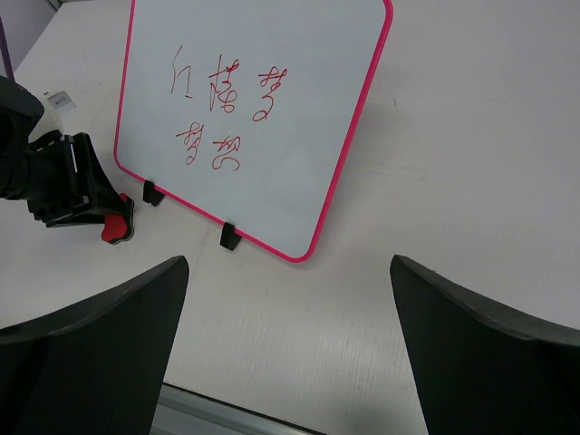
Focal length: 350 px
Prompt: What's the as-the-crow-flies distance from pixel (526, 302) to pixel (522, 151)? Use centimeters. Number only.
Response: 18.2

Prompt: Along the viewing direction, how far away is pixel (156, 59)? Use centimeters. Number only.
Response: 45.5

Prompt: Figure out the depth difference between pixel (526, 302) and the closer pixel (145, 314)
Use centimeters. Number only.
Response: 24.3

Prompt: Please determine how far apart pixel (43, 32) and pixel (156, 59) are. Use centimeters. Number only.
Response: 65.6

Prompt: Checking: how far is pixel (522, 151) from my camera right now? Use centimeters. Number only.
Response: 41.7

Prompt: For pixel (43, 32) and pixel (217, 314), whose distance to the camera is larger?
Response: pixel (43, 32)

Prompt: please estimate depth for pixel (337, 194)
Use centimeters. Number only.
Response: 45.1

